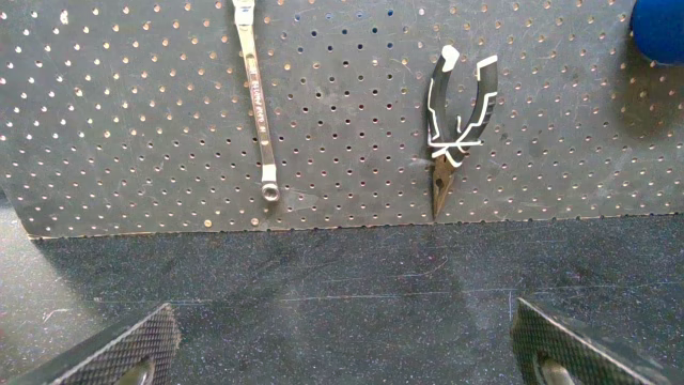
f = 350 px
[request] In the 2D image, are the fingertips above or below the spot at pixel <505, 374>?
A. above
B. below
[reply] A. above
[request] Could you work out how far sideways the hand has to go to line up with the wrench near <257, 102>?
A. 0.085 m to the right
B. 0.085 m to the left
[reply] B. 0.085 m to the left
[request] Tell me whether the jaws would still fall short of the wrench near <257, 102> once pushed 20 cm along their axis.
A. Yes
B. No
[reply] A. Yes
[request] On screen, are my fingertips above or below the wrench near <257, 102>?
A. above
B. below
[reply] B. below
